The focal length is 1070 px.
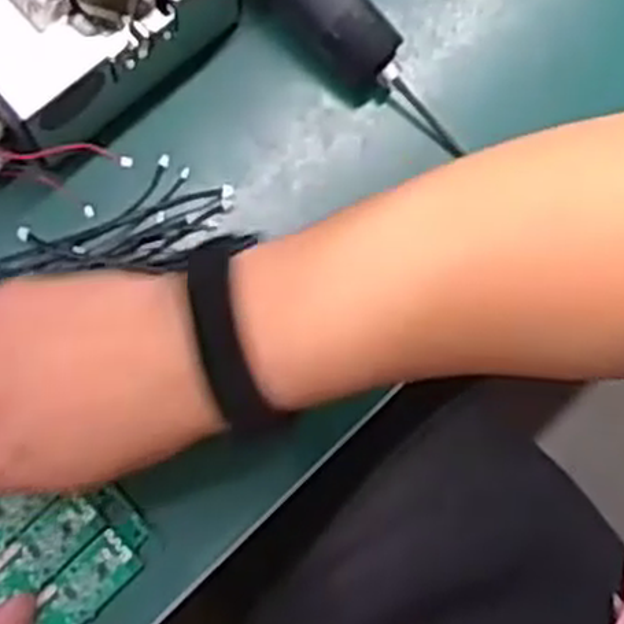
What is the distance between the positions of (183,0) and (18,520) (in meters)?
0.241

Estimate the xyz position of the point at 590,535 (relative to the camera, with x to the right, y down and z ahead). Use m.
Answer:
(0.147, 0.118, 0.588)

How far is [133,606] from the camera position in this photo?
1.601 ft

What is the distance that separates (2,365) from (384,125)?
24.1 cm

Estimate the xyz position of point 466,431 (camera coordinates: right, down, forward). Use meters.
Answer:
(0.087, 0.067, 0.617)

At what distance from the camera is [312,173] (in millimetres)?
533

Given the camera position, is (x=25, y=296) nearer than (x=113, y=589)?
Yes

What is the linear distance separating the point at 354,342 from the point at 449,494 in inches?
10.62

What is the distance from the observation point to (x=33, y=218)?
1.666 ft

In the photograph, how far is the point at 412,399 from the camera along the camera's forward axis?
2.052ft

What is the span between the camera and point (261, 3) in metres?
0.515

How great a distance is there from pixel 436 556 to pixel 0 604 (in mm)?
247

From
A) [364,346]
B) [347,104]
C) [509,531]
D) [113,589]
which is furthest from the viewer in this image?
[509,531]

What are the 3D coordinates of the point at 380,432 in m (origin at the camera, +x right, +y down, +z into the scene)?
(0.039, 0.069, 0.628)

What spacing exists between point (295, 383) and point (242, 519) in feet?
0.480

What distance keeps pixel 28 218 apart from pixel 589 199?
27.9cm

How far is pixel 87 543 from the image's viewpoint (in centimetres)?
48.5

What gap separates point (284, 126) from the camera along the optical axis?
0.533 m

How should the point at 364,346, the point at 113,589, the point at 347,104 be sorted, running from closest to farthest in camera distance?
the point at 364,346
the point at 113,589
the point at 347,104

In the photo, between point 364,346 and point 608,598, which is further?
point 608,598

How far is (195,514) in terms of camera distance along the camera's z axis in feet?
1.630

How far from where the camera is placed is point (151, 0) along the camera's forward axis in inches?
17.69
